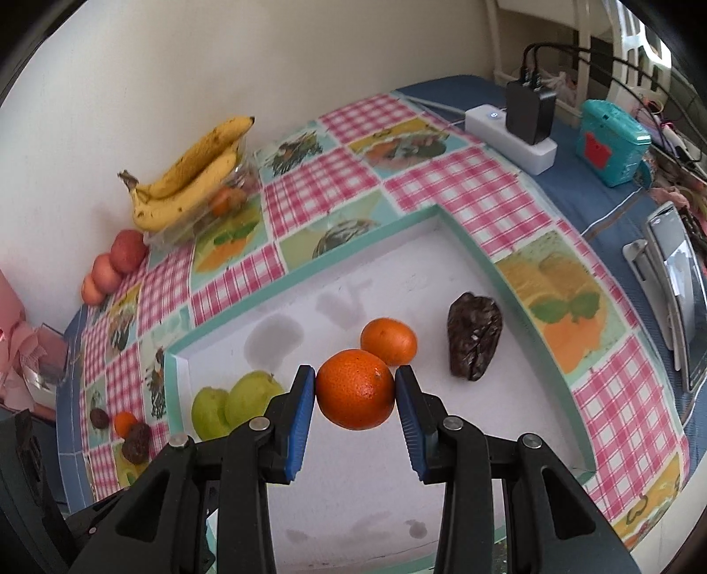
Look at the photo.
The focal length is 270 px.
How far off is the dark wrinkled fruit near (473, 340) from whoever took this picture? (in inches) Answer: About 6.0 in.
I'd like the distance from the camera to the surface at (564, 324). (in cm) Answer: It's 15.8 cm away.
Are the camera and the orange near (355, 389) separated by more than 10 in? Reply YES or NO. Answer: NO
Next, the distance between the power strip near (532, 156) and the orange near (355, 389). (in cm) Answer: About 28.1 cm, straight-line.
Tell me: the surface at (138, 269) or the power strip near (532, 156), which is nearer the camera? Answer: The power strip near (532, 156) is nearer the lens.
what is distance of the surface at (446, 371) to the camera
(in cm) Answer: The surface at (446, 371) sits about 17.3 cm away.
